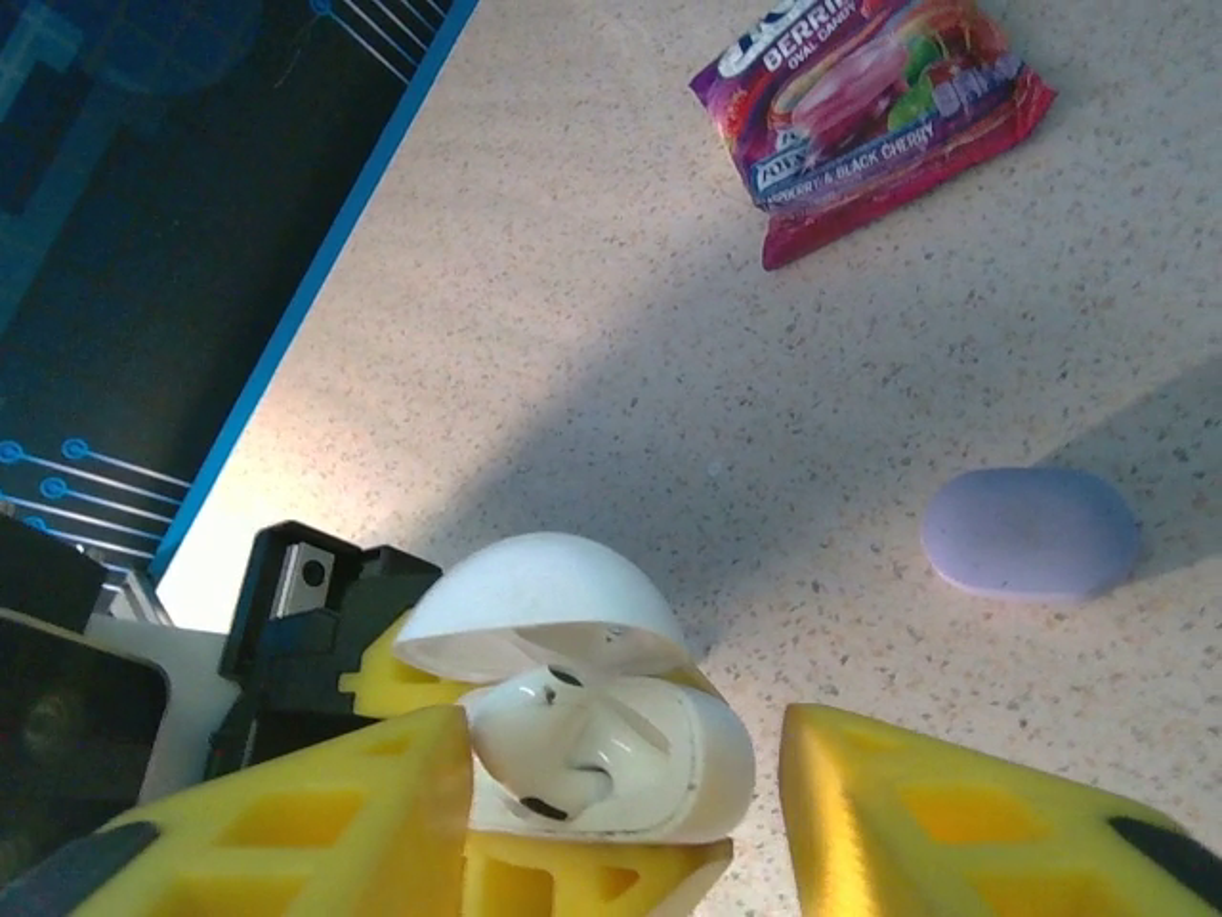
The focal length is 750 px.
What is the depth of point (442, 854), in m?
0.08
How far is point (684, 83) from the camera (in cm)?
44.1
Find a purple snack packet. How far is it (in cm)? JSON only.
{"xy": [869, 115], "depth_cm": 30.4}
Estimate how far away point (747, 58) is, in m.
0.36
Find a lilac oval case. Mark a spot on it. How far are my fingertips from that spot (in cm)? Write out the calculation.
Where the fingertips would meet: pixel (624, 744), depth ~ 9.3 cm
Lilac oval case: pixel (1032, 537), depth ~ 22.3 cm
Forward = object depth - fingertip depth = 22.3 - 9.3 = 13.0 cm
Right of the fingertips ~ 12.4 cm
Down from the fingertips ~ -1.3 cm
Total distance = sqrt(forward**2 + right**2 + down**2) = sqrt(13.0**2 + 12.4**2 + (-1.3)**2) = 18.0 cm
